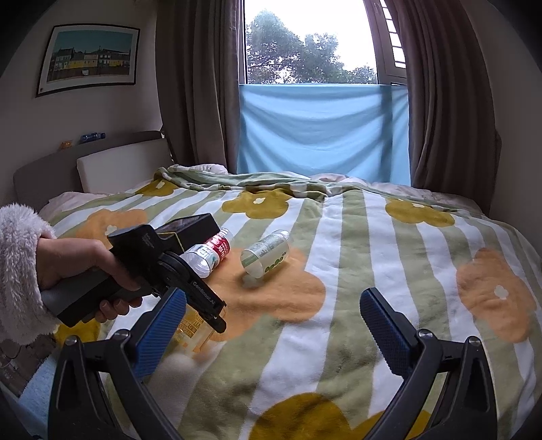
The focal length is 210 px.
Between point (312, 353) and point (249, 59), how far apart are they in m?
1.50

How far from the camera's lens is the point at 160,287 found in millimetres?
155

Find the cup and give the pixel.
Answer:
(198, 330)

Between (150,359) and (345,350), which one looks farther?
(345,350)

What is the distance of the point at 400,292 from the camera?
11.34 inches

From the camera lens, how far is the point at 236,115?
3.487ft

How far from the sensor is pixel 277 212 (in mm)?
615

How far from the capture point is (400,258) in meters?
0.37

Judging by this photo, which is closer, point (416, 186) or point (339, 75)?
point (416, 186)

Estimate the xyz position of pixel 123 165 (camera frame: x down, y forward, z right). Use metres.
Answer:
(-0.348, 0.864, -0.803)

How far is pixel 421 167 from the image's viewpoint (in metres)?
0.77

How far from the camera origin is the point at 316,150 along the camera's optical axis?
106.3 centimetres

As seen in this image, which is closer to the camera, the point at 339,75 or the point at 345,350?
the point at 345,350

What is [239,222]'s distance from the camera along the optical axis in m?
0.59

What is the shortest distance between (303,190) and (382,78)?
0.85 meters

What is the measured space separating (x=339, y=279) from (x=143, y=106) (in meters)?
1.52

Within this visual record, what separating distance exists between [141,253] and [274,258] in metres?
0.26

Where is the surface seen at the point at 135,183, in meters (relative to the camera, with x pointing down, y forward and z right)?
(-0.256, 0.941, -0.751)
